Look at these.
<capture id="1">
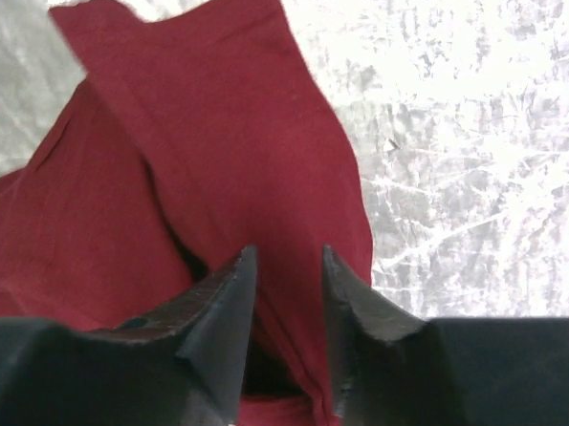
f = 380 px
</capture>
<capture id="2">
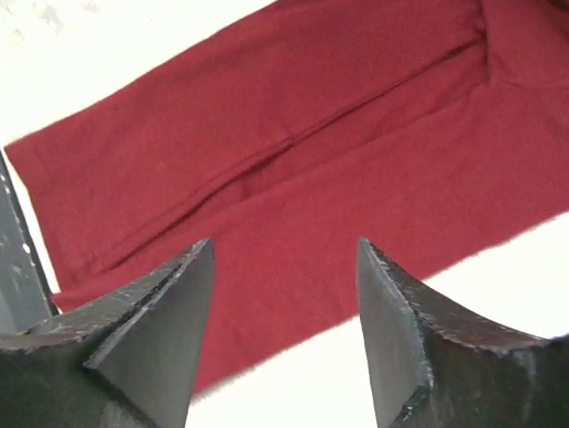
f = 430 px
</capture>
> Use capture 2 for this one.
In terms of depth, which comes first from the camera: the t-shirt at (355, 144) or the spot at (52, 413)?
The spot at (52, 413) is closest.
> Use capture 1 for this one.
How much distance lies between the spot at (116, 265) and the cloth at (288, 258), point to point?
I get 7.2 cm.
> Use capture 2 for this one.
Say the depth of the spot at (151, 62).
Approximately 35.3 cm.
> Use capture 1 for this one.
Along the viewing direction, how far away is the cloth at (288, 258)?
16.4 cm.
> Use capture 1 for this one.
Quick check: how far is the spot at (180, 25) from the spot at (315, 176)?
Straight line: 10.6 cm.
